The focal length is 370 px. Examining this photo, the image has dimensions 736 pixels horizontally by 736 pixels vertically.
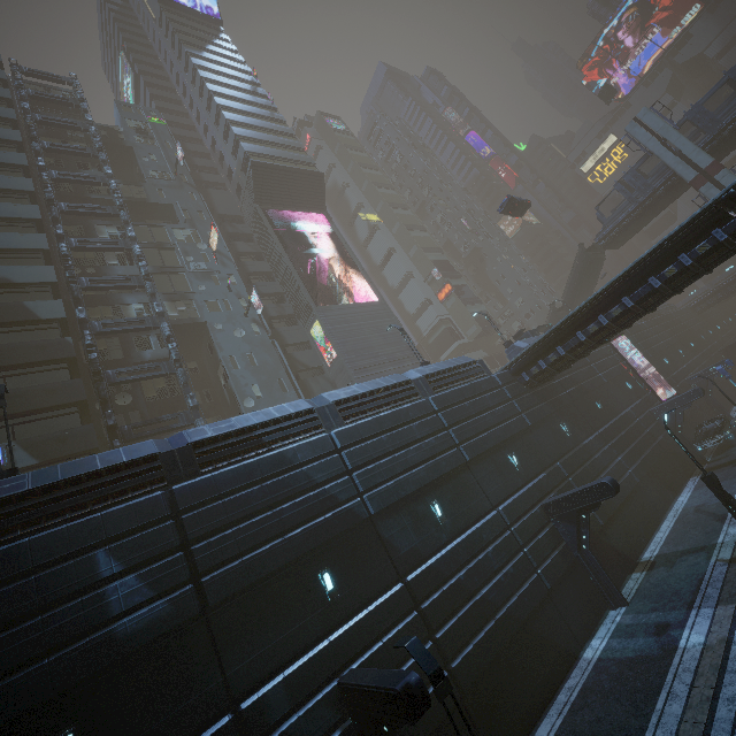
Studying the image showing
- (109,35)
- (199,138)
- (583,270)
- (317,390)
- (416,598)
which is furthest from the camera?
(109,35)

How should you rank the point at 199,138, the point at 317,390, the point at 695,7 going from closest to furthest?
1. the point at 317,390
2. the point at 199,138
3. the point at 695,7

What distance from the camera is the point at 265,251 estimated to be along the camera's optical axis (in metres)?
40.4

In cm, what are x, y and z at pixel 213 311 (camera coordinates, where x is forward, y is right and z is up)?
(3166, -1331, 490)

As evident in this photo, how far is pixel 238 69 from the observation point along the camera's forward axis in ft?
168

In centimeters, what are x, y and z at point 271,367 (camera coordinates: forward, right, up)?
(3088, -806, 5)

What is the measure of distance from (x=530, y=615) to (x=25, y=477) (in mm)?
18027

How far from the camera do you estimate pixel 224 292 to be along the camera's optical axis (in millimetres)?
33188

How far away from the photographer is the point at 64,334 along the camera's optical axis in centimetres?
2353

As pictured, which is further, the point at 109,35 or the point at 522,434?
the point at 109,35

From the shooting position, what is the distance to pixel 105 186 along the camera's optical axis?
112 feet

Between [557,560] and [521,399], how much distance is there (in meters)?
8.86

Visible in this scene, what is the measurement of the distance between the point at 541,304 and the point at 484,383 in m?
52.8

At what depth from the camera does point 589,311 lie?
19031 mm

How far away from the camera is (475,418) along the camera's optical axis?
19453mm

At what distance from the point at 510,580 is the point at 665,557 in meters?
9.33

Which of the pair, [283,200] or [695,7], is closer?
[283,200]

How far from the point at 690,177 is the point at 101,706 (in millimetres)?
48421

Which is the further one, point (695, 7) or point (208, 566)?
point (695, 7)

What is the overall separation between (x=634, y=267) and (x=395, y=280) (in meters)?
49.3

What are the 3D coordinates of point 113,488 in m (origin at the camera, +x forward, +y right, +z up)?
(11.03, -7.64, -3.60)

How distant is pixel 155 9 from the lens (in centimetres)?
5253

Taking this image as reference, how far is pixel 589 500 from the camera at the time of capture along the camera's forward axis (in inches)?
632
